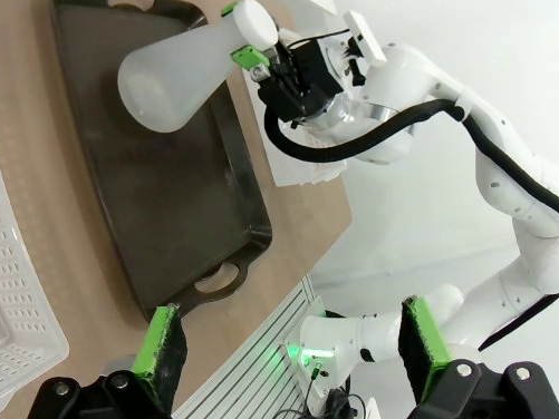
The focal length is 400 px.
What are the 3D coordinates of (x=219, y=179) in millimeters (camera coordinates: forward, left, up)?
(573, 86, 42)

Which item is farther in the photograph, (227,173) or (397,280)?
(397,280)

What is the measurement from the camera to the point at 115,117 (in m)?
0.42

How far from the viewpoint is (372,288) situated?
6.432 feet

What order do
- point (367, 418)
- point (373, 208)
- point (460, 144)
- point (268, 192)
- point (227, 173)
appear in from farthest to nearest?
point (373, 208)
point (460, 144)
point (367, 418)
point (268, 192)
point (227, 173)

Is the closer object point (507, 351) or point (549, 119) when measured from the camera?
point (549, 119)

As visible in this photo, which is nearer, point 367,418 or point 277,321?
point 277,321

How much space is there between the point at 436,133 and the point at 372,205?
435 mm

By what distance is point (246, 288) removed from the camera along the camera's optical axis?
0.58m

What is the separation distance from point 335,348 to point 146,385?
937 millimetres

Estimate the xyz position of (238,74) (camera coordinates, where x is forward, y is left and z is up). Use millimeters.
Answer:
(674, 72, 235)

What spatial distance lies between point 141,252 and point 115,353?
0.12 m

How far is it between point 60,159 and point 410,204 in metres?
1.55

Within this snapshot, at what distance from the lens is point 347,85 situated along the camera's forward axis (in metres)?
0.48

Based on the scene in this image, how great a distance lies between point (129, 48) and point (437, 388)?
19.38 inches

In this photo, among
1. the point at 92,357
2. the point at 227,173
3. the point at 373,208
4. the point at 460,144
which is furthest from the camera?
the point at 373,208

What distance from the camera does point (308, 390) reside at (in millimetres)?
990

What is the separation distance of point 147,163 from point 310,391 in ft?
2.64

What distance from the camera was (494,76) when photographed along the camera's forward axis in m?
1.34

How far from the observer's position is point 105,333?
0.36 metres

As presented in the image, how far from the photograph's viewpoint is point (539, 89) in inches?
50.73

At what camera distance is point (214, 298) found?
0.49 meters

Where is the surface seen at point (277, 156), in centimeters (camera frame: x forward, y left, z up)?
(71.4, 0.4, 9.4)
